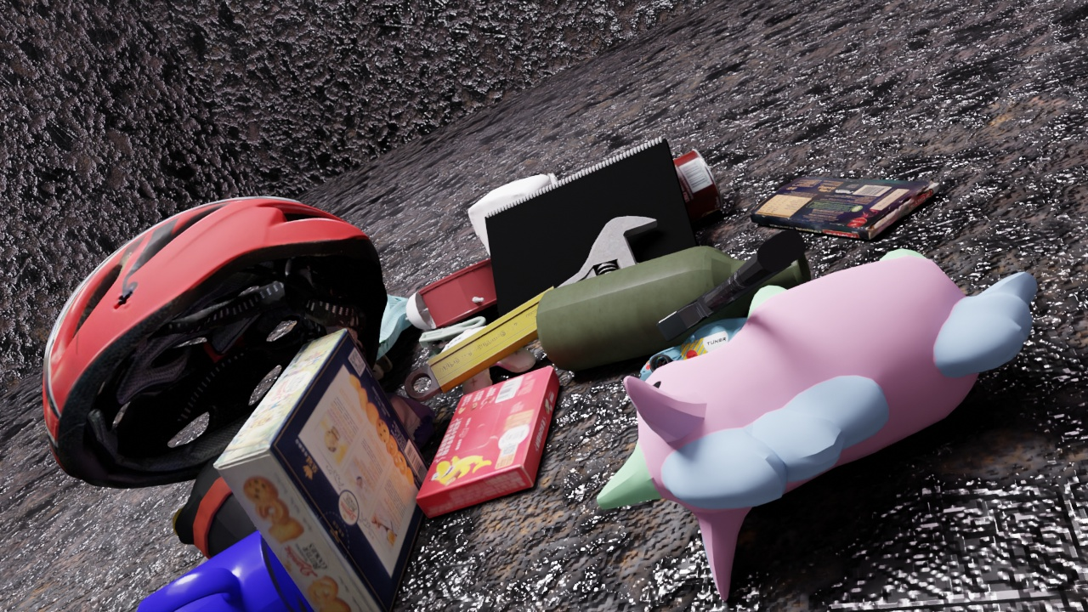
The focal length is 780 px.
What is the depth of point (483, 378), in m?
0.71
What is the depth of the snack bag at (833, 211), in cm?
67.4
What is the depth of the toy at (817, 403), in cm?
39.6
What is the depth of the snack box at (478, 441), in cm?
59.7
